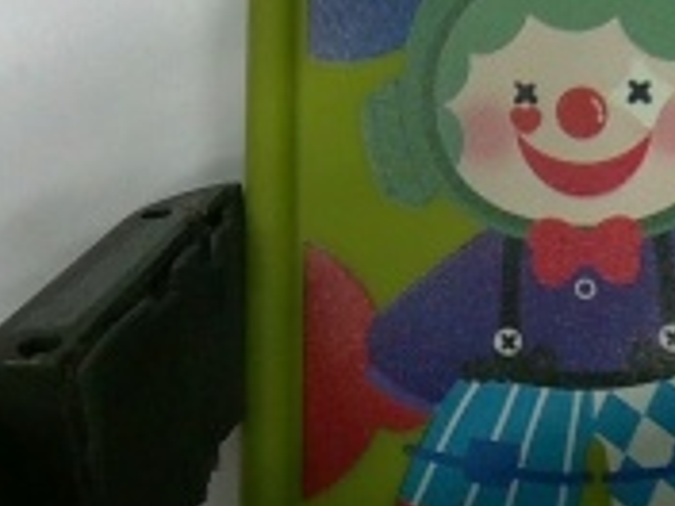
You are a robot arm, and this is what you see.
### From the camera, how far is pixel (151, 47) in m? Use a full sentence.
The distance from the camera to pixel (151, 47) comes out to 0.115 m.

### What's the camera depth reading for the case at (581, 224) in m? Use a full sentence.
The depth of the case at (581, 224) is 0.082 m.

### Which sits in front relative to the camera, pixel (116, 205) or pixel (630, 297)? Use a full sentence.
Between pixel (116, 205) and pixel (630, 297), the one more in the foreground is pixel (630, 297).

